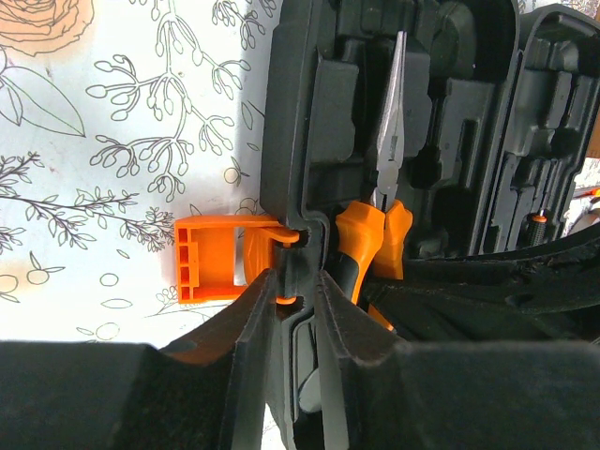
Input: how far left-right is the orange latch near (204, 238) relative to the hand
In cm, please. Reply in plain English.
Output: It's 3.7 centimetres to the left.
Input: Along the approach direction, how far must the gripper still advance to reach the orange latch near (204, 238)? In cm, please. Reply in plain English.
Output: The orange latch near (204, 238): 1.3 centimetres.
